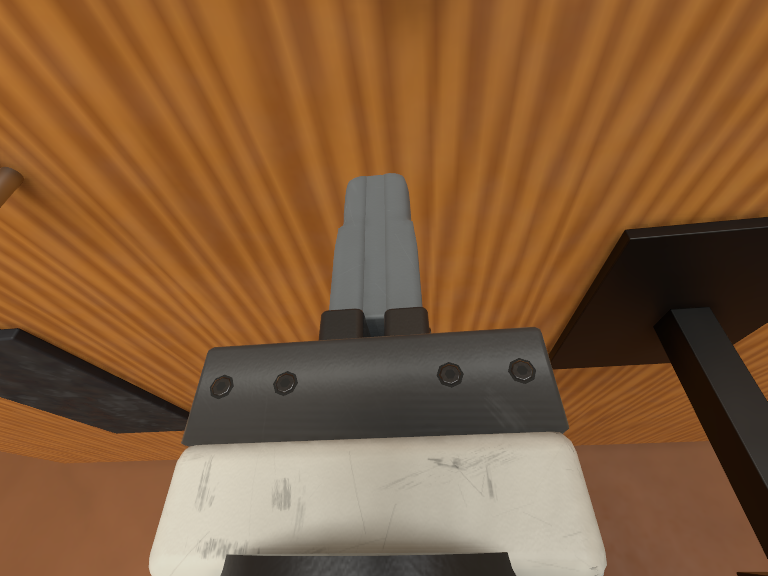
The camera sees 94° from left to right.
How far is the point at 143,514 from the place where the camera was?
1.548 m

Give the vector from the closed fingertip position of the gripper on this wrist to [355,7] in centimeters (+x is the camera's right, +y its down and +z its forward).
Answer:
(-1.5, -13.7, 9.1)

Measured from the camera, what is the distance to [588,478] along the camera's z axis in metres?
1.420

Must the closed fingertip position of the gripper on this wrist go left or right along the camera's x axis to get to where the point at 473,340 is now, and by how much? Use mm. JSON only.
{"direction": "right", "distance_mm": 19}

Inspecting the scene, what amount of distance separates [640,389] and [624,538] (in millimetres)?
897

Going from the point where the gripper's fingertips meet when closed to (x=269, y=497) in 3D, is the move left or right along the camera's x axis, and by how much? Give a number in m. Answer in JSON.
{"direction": "left", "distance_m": 0.017}

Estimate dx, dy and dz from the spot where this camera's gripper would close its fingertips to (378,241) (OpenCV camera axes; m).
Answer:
(0.000, 0.020, -0.024)

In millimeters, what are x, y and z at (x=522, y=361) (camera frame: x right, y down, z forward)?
(25, 14, 66)

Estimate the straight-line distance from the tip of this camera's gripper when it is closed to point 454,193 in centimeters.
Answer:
22.8

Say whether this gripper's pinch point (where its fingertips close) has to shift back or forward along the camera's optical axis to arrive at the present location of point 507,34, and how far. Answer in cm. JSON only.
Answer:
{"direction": "forward", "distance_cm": 10.4}

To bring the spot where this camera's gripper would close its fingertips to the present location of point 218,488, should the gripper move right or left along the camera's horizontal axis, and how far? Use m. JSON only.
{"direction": "left", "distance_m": 0.026}

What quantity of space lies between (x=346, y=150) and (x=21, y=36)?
8.51 inches

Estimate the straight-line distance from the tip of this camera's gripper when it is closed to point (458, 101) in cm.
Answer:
18.3

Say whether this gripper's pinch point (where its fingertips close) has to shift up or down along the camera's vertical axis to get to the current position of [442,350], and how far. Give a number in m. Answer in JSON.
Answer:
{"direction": "down", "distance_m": 0.045}

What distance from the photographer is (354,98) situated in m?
0.263

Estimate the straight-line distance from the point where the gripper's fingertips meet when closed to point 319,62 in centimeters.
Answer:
17.2

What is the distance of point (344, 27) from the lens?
0.226 metres

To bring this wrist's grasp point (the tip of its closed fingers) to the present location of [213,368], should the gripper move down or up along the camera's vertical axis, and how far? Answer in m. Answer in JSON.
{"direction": "down", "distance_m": 0.050}

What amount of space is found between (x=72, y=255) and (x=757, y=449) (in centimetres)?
78.0

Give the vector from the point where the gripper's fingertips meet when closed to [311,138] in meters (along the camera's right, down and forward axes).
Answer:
(-0.056, -0.087, 0.163)
